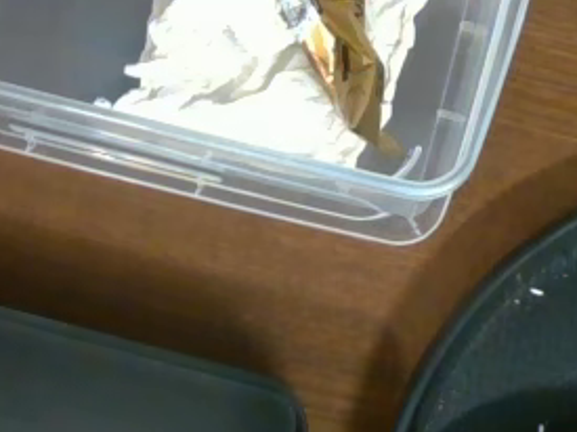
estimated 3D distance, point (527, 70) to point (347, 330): 158 millimetres
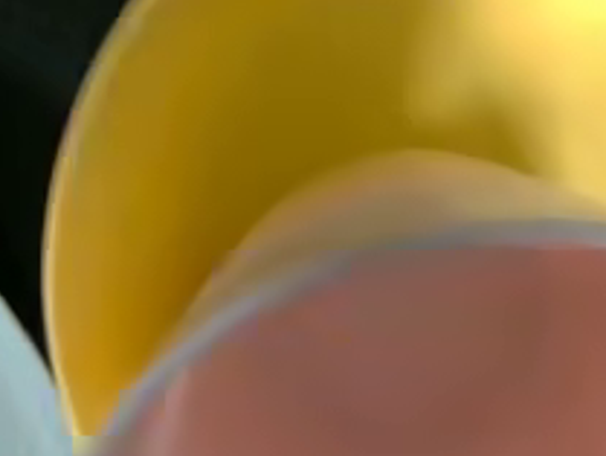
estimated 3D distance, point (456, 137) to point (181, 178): 47 millimetres
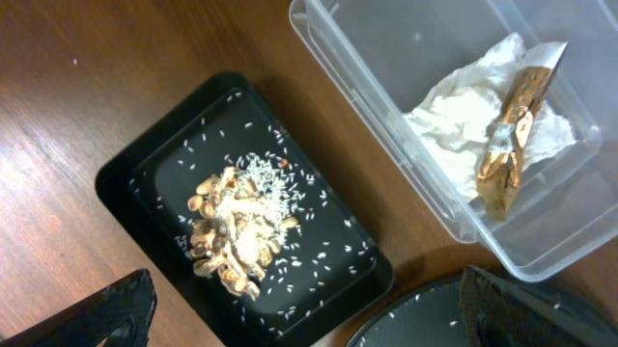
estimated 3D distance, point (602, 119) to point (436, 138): 187 millimetres
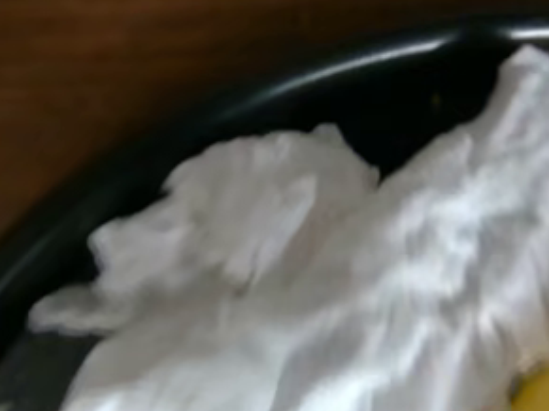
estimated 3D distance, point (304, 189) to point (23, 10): 83 millimetres
